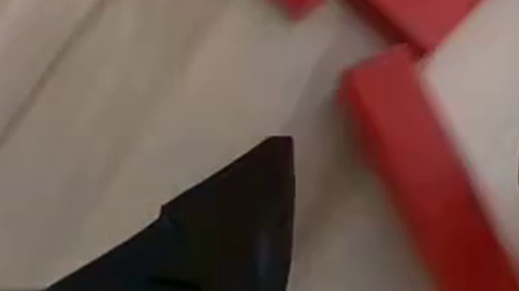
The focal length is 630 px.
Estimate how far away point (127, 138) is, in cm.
13.5
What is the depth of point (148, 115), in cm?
13.6
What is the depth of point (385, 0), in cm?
13.1
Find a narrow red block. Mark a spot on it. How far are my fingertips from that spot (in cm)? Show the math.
Where the fingertips would meet: pixel (406, 161), depth ≈ 10.9 cm
Narrow red block: pixel (444, 210), depth ≈ 11.3 cm
Forward = object depth - fingertip depth = 11.3 - 10.9 = 0.4 cm
Right of the fingertips ≈ 0.7 cm
Down from the fingertips ≈ 1.0 cm
Distance = √(forward² + right² + down²) = √(0.4² + 0.7² + 1.0²) = 1.3 cm
